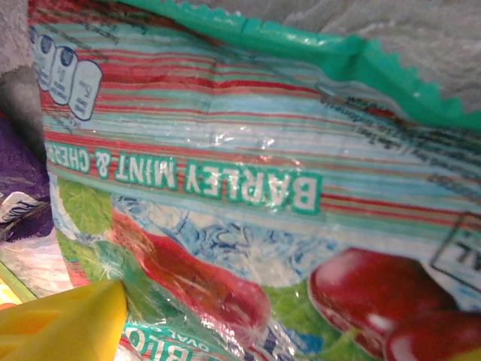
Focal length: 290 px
> Advising a photographer using on-camera flash on two matching objects: which risks being overexposed, the purple foil packet seen at (25, 214) or the teal mint candy packet seen at (271, 180)?
the teal mint candy packet
> Would a hand coming straight in from the right edge of the frame pass the purple foil packet seen at (25, 214)'s horizontal position before reaching the teal mint candy packet seen at (271, 180)'s?
no
> Which of the teal mint candy packet seen at (271, 180) or the purple foil packet seen at (25, 214) would come nearer the other if slid leftward in the camera's view?
the teal mint candy packet
